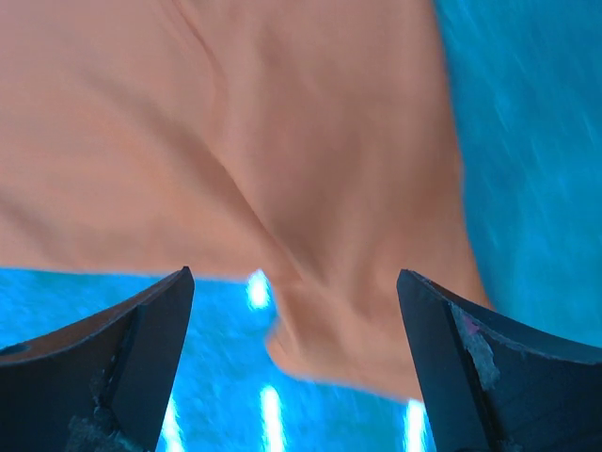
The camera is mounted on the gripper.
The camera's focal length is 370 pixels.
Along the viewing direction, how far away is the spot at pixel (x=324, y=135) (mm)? 197 millimetres.
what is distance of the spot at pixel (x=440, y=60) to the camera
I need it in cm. 17.7 centimetres.
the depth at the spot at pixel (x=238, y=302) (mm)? 235 millimetres.
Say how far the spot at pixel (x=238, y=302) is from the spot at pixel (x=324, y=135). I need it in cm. 11.7 centimetres.
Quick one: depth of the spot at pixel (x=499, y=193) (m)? 0.188 metres.
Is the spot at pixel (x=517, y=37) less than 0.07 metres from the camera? No.
